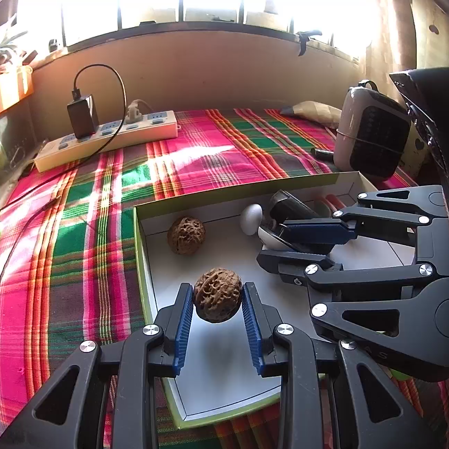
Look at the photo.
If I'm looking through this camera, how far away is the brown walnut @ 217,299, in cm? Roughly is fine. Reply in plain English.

Measured from the camera, the brown walnut @ 217,299 is 10 cm away.

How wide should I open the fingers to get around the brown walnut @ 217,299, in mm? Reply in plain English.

Measured across, the brown walnut @ 217,299 comes to 25 mm.

